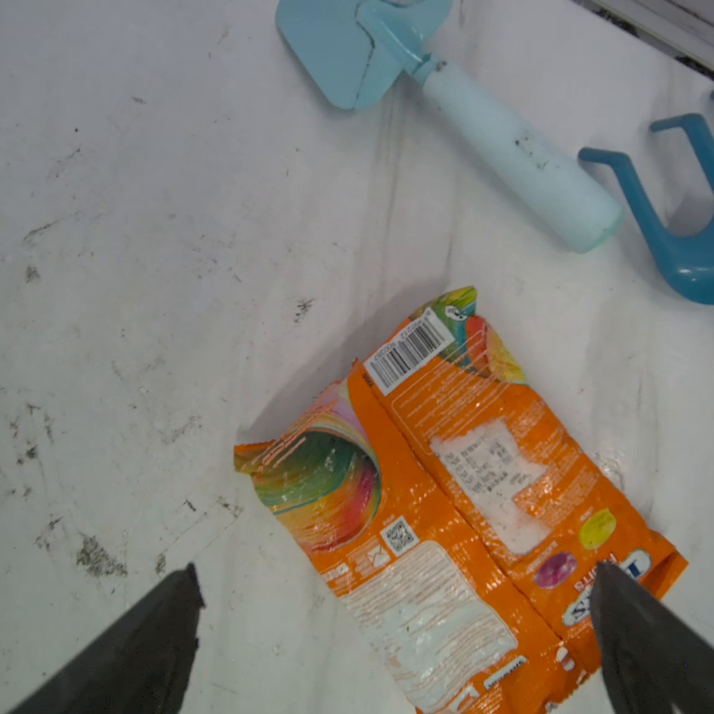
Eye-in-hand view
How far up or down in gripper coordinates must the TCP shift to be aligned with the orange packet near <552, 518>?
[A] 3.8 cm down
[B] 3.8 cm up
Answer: [A]
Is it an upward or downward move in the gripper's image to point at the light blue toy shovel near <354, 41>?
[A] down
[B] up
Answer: [B]
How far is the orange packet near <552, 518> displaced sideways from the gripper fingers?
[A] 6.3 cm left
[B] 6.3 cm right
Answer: [B]
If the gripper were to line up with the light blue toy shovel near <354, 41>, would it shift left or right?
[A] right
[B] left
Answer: [B]
